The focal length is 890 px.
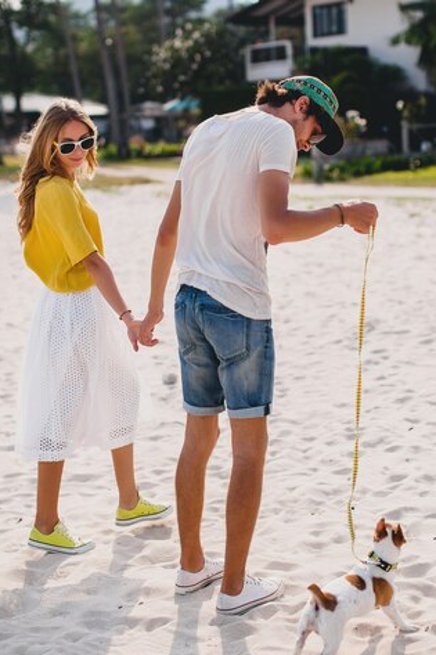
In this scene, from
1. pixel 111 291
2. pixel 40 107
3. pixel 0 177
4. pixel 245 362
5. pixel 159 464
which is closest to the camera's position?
pixel 245 362

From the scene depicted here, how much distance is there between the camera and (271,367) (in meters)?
3.02

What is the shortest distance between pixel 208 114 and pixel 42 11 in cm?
2490

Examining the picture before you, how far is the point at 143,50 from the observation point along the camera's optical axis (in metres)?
65.3

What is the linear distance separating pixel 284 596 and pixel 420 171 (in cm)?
2016

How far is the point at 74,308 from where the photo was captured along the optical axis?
3.73 m

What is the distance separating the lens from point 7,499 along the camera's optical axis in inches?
176

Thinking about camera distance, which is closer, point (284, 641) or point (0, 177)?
point (284, 641)

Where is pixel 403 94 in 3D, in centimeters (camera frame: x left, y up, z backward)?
(-651, 816, -3097)

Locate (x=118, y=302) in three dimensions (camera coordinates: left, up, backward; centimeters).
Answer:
(39, 10, -353)

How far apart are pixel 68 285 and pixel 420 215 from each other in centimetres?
1071

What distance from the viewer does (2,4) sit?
55113 millimetres

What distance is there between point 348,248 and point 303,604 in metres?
8.16

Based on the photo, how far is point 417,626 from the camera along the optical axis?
3067mm

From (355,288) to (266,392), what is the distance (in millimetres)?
5945

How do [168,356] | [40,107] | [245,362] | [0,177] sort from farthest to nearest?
1. [40,107]
2. [0,177]
3. [168,356]
4. [245,362]

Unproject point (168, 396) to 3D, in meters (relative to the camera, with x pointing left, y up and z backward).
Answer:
(0.33, -0.46, -6.01)

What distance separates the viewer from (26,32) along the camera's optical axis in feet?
197

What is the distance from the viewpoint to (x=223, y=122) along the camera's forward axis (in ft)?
9.74

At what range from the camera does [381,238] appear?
37.8 ft

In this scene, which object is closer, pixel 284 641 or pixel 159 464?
pixel 284 641

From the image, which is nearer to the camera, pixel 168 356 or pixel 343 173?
pixel 168 356

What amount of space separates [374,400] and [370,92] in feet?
87.7
